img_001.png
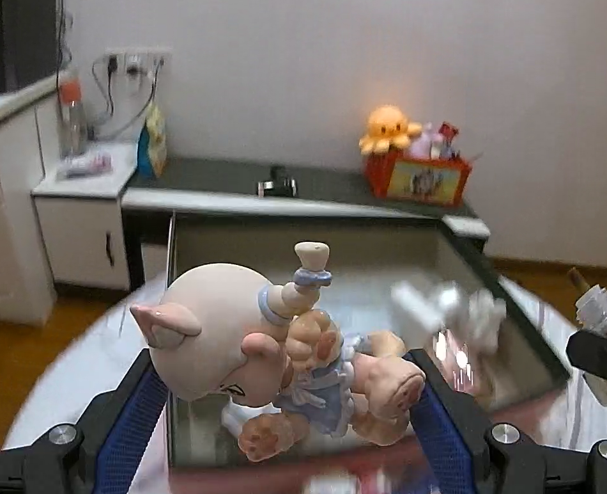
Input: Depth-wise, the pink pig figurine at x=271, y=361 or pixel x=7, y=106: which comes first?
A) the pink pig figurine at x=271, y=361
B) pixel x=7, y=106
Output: A
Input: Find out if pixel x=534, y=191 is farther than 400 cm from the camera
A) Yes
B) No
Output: B
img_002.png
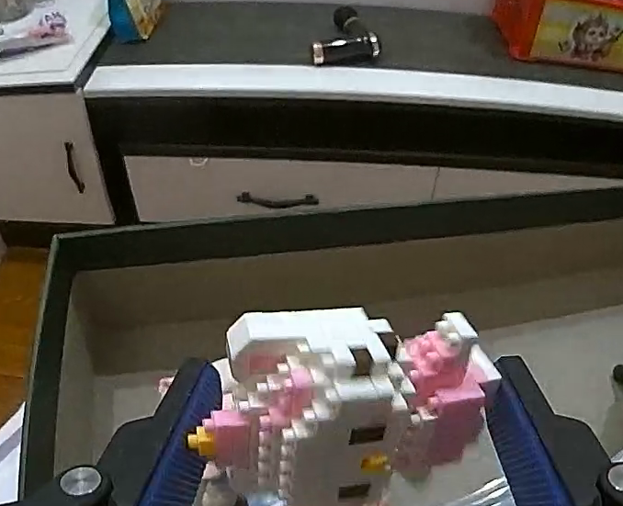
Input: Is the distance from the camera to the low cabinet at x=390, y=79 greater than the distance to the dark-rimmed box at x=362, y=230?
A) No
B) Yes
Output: B
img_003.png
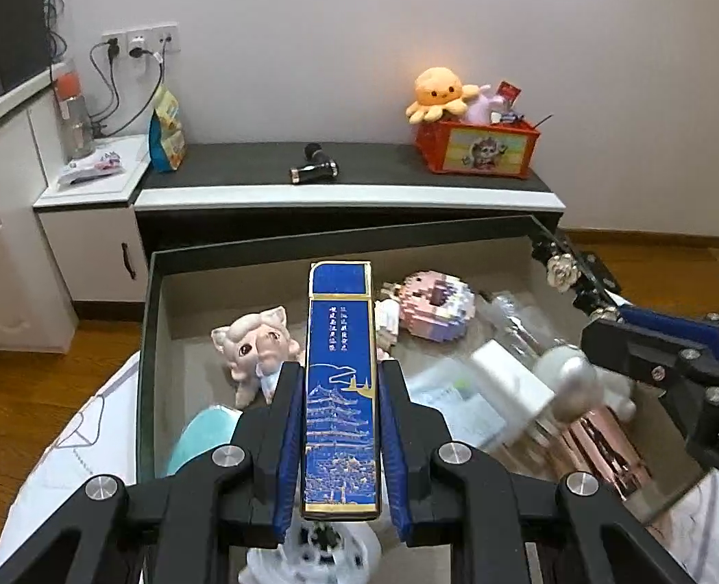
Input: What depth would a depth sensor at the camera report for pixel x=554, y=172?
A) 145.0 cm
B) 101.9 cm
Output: A
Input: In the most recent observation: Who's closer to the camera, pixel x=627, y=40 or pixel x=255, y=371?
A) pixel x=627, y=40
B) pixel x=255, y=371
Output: B
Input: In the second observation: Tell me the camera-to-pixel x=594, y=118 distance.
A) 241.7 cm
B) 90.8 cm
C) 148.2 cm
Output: B
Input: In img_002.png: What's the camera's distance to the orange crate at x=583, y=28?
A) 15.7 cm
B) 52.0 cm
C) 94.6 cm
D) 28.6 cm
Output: C
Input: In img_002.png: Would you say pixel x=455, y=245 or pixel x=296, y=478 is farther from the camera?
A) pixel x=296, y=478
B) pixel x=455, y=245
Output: B
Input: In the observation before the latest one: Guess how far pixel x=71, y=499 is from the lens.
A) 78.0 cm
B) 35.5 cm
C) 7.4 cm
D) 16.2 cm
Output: C
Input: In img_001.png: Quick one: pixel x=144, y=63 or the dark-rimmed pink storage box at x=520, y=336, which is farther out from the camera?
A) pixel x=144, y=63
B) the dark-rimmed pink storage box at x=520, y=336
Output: A
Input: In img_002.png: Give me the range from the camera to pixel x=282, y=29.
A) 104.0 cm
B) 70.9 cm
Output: A
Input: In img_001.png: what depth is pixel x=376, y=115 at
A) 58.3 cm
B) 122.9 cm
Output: B
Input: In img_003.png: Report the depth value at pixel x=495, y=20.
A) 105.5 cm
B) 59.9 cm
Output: A
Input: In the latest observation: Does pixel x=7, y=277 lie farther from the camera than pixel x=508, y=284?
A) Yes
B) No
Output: A
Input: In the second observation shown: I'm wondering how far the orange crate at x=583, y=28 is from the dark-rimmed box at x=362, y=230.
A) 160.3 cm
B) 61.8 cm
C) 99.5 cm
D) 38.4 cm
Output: C
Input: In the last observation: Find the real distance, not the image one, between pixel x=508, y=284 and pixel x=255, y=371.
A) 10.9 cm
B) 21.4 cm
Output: B
